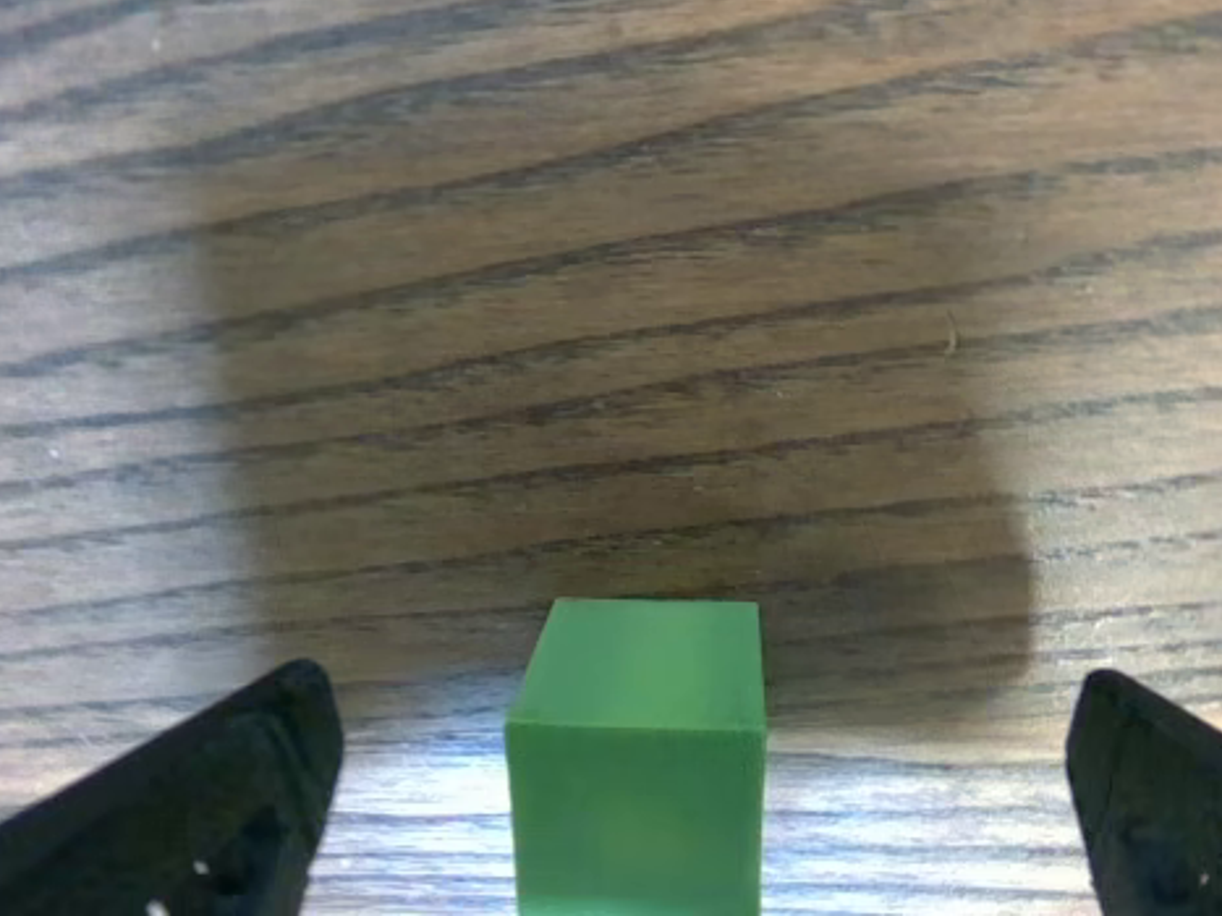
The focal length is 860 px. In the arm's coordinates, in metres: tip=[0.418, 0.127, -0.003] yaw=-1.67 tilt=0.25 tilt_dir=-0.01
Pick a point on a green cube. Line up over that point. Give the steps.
Green cube: pixel (637, 744)
Going straight down, the gripper lands at: (692, 717)
Gap right in the image ≈ -0.005 m
Gap up in the image ≈ 0.004 m
Image right, in the arm's axes = (cos(yaw), sin(yaw)) = (cos(-1.67), sin(-1.67)) = (-0.099, -0.995)
Image up, in the arm's axes = (-sin(yaw), cos(yaw)) = (0.995, -0.099)
Move = gap right × image right + gap up × image up = -0.005 × (-0.099, -0.995) + 0.004 × (0.995, -0.099) = (0.004, 0.005) m
Target = tip + move = (0.418, 0.127) + (0.004, 0.005) = (0.422, 0.132) m
Length of the move = √(0.004² + 0.005²) = 0.006 m
Lined up to begin with (within 0.02 m)? 0.006 < 0.02, so yes
